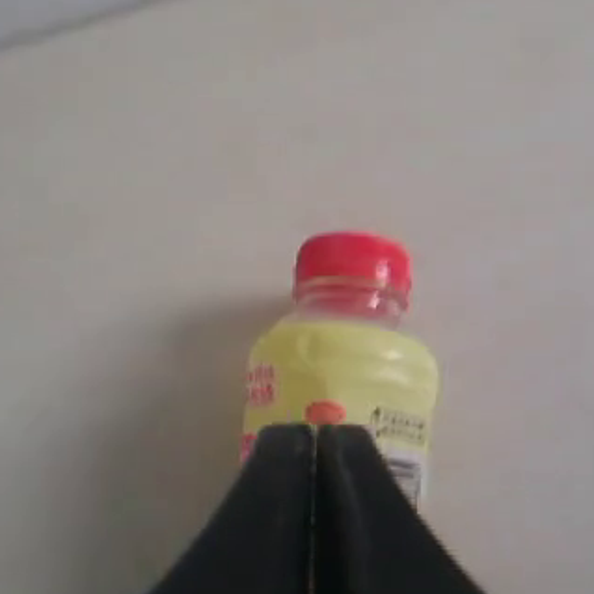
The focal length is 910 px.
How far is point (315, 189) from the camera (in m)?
0.36
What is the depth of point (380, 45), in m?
0.39
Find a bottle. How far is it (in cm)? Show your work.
Location: (336, 364)
Edge pixels: (251, 353), (437, 375)
Apparent size = sqrt((437 - 251)**2 + (375 - 353)**2) = 187 px
Real size ~ 5.9 cm
Depth = focal length * real size / apparent size = 910 * 5.9 / 187 = 28.7 cm
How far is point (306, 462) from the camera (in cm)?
10.3
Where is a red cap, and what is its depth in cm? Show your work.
Location: (339, 254)
Edge pixels: (299, 254), (411, 274)
Apparent size = sqrt((411 - 299)**2 + (274 - 254)**2) = 114 px
Real size ~ 3.8 cm
Depth = focal length * real size / apparent size = 910 * 3.8 / 114 = 30.3 cm
